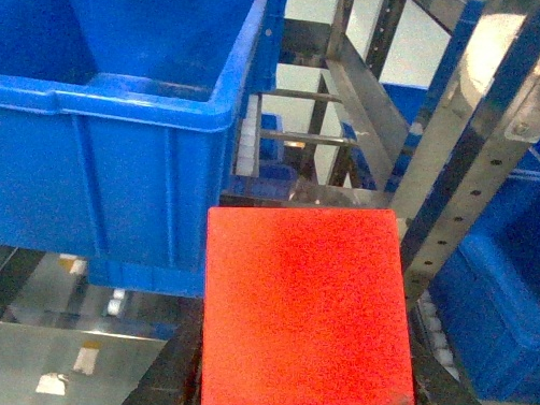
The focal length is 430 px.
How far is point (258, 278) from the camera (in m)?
0.075
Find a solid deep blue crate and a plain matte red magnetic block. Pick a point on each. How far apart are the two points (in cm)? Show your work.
Solid deep blue crate: pixel (69, 102), depth ≈ 27.4 cm
Plain matte red magnetic block: pixel (303, 312), depth ≈ 7.3 cm
Gap in the image plane ≈ 15.5 cm
Depth gap = 27.4 - 7.3 = 20.1 cm
Straight-line distance = sqrt(gap in the image plane^2 + depth gap^2) = sqrt(15.5^2 + 20.1^2) = 25.4 cm
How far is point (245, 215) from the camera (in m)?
0.077
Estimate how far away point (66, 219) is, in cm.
35.9
